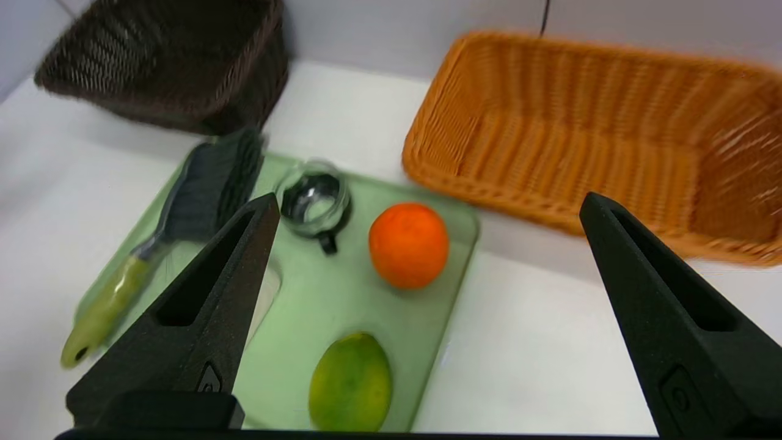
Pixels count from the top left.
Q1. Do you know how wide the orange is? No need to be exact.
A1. 0.07 metres.

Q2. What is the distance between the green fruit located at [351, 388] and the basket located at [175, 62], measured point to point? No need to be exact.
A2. 0.58 metres.

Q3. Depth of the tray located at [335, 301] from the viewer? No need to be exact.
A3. 0.39 metres.

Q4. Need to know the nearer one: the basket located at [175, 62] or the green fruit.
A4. The green fruit.

